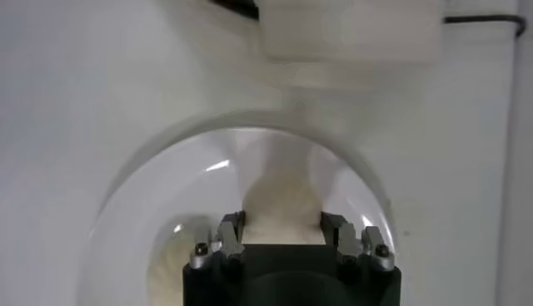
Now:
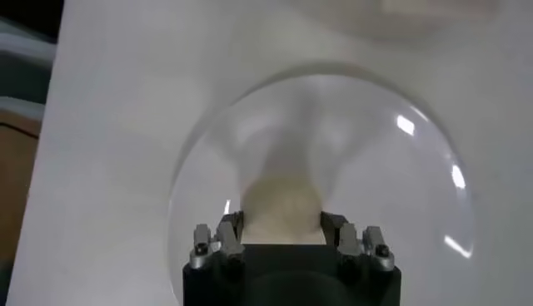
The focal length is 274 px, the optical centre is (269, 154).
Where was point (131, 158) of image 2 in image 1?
[54, 210]
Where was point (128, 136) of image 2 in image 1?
[51, 189]
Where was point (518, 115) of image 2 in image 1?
[433, 144]
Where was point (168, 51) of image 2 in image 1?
[89, 104]
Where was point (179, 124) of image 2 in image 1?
[102, 174]
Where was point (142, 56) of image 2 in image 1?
[64, 110]
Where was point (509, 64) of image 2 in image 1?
[420, 97]
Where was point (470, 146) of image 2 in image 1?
[390, 176]
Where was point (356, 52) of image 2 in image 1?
[273, 95]
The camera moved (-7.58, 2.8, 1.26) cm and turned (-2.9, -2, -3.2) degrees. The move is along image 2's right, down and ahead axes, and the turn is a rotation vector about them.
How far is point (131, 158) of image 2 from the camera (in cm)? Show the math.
Same point in image 1: (54, 210)
Lens distortion: small
Without the rotation = (54, 210) rotated by (2.9, 2, 3.2) degrees = (68, 183)
Disparity in x = 68 - 131 = -63 px
Pixels from centre = 68 - 269 = -201 px
Depth = (focal length · move right - pixels from centre · move ahead) / disparity = (274 · (-7.58) - (-201) · 1.26) / (-63) = (-2076.92 - (-253.26)) / (-63) = -1823.66 / (-63) = 28.9 cm
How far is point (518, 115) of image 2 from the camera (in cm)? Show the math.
Same point in image 1: (433, 144)
Lens distortion: small
Without the rotation = (433, 144) rotated by (2.9, 2, 3.2) degrees = (447, 139)
Disparity in x = 447 - 518 = -71 px
Pixels from centre = 447 - 269 = 178 px
Depth = (focal length · move right - pixels from centre · move ahead) / disparity = (274 · (-7.58) - 178 · 1.26) / (-71) = (-2076.92 - 224.28) / (-71) = -2301.2 / (-71) = 32.4 cm
